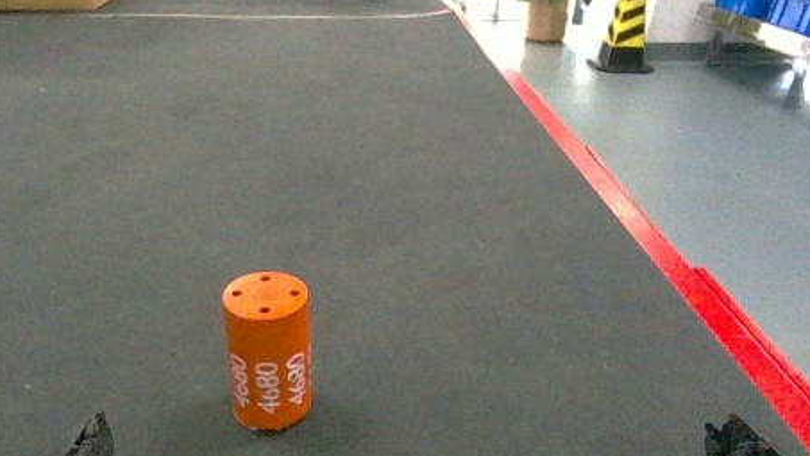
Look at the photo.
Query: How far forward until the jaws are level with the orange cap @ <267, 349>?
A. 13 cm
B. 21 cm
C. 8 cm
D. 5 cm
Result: B
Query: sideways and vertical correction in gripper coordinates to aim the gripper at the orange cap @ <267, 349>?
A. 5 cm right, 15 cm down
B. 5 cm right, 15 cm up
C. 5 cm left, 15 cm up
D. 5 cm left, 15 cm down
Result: D
